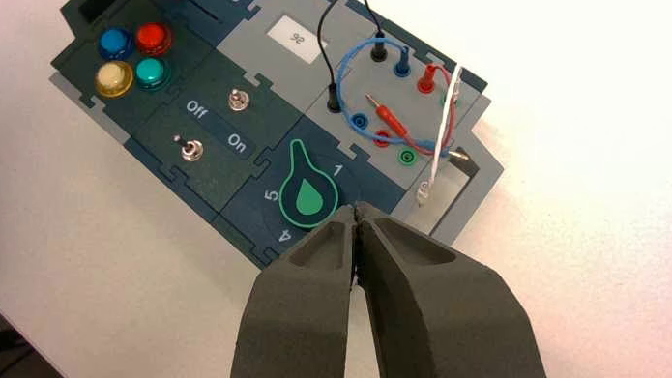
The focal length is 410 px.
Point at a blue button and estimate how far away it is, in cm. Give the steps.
Pixel: (115, 48)
Opposite edges: (99, 43), (132, 43)
Span in pixels = 132 - 99 = 33 px
Real span ≈ 2.8 cm
Depth = focal length * real span / span in pixels = 410 * 2.8 / 33 = 34.8 cm
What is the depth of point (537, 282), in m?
0.361
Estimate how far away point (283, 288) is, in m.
0.077
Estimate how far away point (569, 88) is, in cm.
41.1
